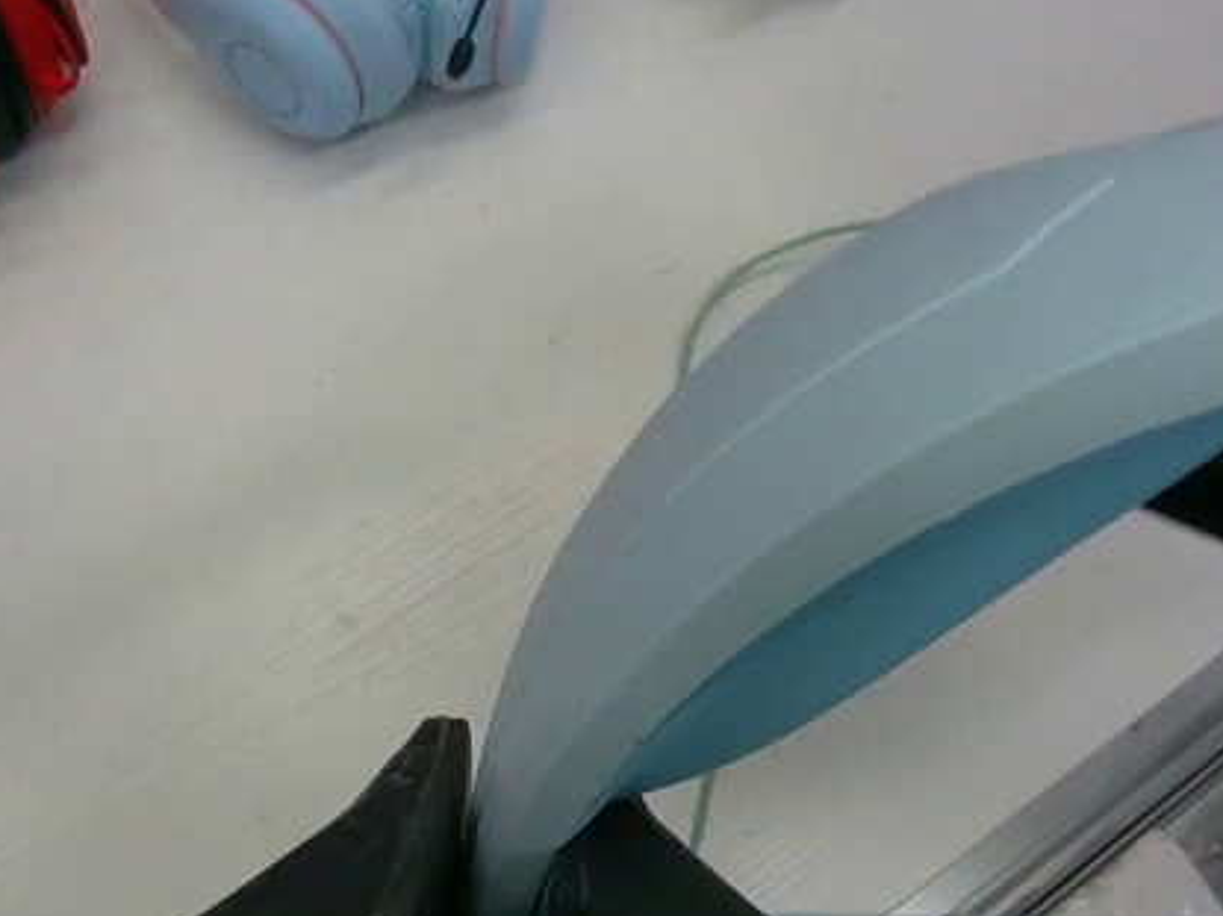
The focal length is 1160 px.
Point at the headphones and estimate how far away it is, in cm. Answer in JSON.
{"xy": [307, 13], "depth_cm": 39.9}
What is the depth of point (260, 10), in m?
0.399
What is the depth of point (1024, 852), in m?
0.474
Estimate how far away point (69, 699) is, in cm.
40.6
